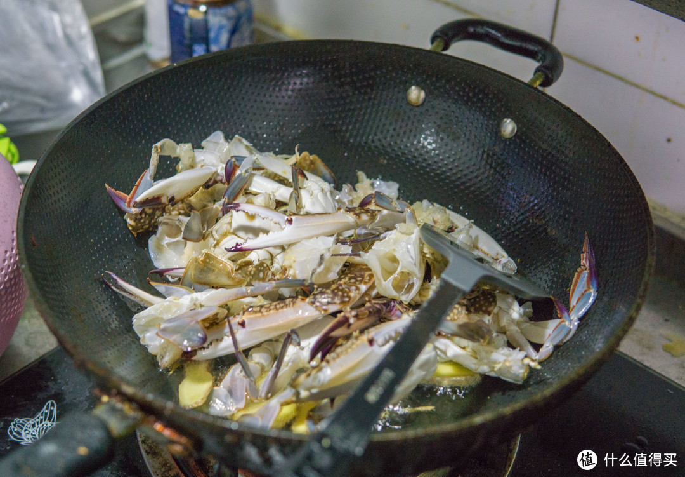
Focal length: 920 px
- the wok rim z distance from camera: 38.6 cm.
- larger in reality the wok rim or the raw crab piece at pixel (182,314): The wok rim.
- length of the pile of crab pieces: 25.3 cm.
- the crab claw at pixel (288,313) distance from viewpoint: 48.5 cm.
